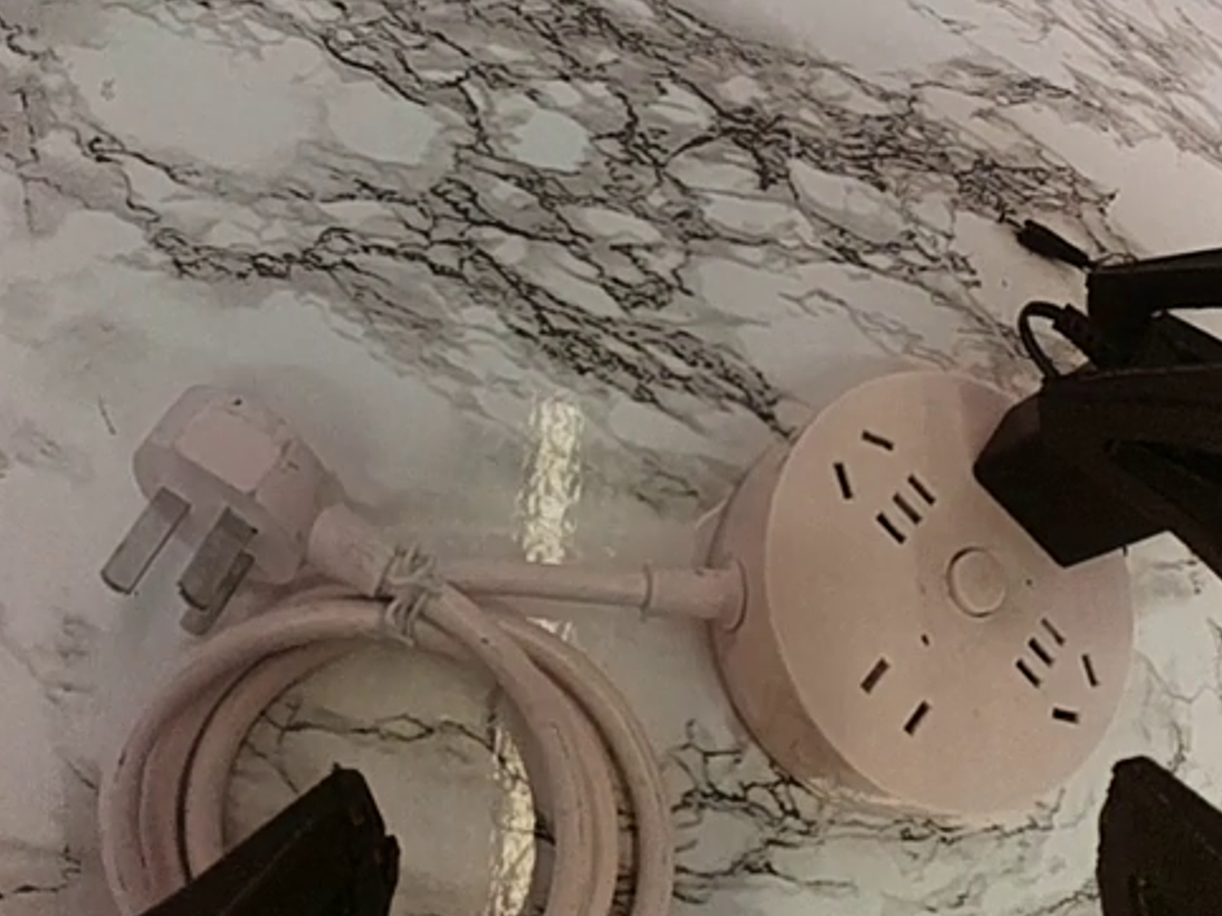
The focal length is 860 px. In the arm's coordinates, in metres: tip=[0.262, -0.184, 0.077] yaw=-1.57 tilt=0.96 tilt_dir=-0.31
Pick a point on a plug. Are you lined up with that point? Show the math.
Plug: pixel (239, 492)
Going straight down, the gripper lands at: (600, 806)
Offset right in the image ≈ -0.072 m
Offset up in the image ≈ 0.046 m
Image right, in the arm's axes = (cos(yaw), sin(yaw)) = (cos(-1.57), sin(-1.57)) = (0.001, -1.000)
Image up, in the arm's axes = (-sin(yaw), cos(yaw)) = (1.000, 0.001)
Move = offset right × image right + offset up × image up = -0.072 × (0.001, -1.000) + 0.046 × (1.000, 0.001) = (0.046, 0.072) m
Goal = tip + move = (0.262, -0.184) + (0.046, 0.072) = (0.308, -0.112) m
Distance to move = √(0.046² + 0.072²) = 0.085 m
Lined up (within 0.02 m)? 0.085 ≥ 0.02, so no
